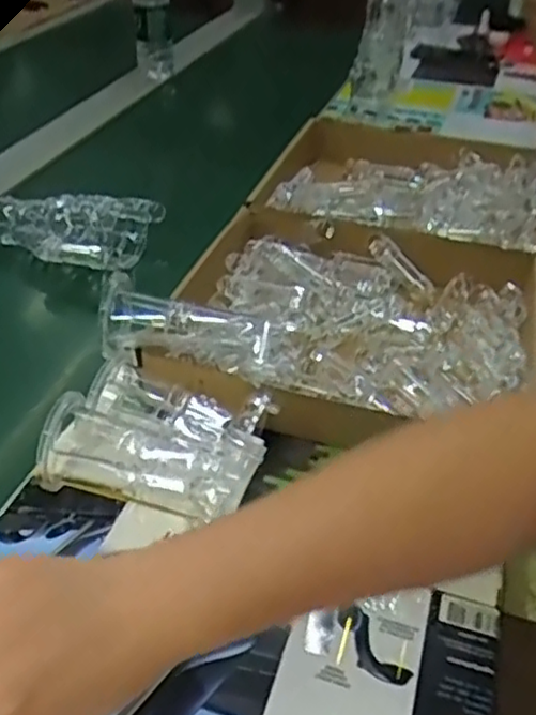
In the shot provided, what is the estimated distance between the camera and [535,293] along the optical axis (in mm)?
645

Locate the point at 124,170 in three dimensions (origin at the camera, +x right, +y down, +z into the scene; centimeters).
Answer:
(-27.0, -35.1, 135.7)

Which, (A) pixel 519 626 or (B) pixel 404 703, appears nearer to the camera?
(B) pixel 404 703

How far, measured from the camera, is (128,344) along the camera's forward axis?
1.895 feet

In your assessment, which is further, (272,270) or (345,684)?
(272,270)

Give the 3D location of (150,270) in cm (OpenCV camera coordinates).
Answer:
(-13.5, -10.0, 83.1)

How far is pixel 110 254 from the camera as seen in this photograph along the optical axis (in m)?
0.753

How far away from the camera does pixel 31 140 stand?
1260 mm

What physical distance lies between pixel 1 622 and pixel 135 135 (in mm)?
1194

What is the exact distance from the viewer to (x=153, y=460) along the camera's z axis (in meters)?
0.487

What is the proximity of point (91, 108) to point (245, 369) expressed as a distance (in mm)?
940

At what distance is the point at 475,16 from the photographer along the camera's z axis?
164.2 cm

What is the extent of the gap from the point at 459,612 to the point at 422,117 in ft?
2.982

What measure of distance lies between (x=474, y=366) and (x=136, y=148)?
0.964 metres

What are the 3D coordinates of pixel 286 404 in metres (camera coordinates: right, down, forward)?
(0.014, 0.035, 0.548)

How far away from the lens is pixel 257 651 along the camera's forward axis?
431 millimetres

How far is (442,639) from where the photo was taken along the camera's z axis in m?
0.444

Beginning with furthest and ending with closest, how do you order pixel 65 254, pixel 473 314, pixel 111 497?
1. pixel 65 254
2. pixel 473 314
3. pixel 111 497

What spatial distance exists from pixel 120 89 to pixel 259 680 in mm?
1160

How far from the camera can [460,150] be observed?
37.08 inches

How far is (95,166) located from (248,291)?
0.753 metres

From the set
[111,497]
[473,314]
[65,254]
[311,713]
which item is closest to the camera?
[311,713]

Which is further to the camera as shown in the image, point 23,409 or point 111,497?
point 23,409
